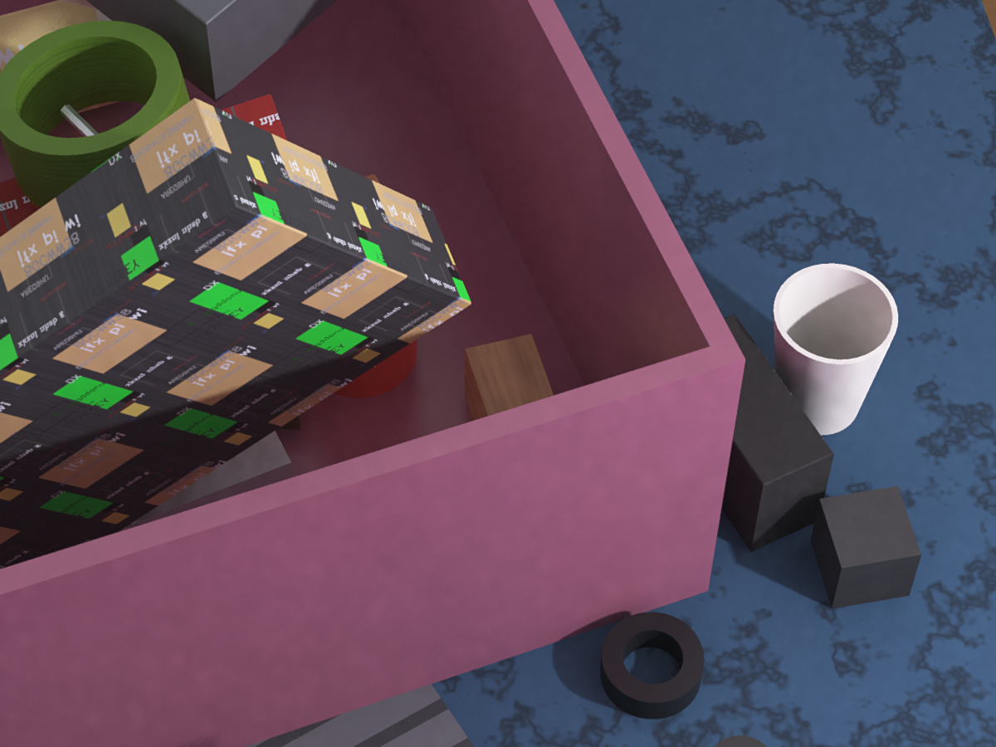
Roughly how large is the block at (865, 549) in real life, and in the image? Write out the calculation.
Actual size ≈ 6.0 cm
Edge pixels: (856, 493), (875, 601)
Size in the image = √((875 - 856)² + (601 - 493)²) = 110 px
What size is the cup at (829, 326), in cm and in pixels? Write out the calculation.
Actual size ≈ 8.0 cm
Edge pixels: (795, 399), (857, 269)
Size in the image = √((857 - 795)² + (399 - 269)²) = 144 px
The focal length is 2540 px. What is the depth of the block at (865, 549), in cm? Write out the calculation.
Distance = focal length × actual size / size in the image = 2540 × 6.0 / 110 = 138.5 cm
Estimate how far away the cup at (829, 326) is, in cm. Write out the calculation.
Distance = focal length × actual size / size in the image = 2540 × 8.0 / 144 = 141.1 cm
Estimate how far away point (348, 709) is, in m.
1.333
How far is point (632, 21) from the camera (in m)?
1.615
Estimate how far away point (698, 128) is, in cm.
156.6
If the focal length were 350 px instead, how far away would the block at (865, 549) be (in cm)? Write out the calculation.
Distance = focal length × actual size / size in the image = 350 × 6.0 / 110 = 19.1 cm
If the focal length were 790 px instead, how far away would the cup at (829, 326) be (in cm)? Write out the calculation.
Distance = focal length × actual size / size in the image = 790 × 8.0 / 144 = 43.9 cm
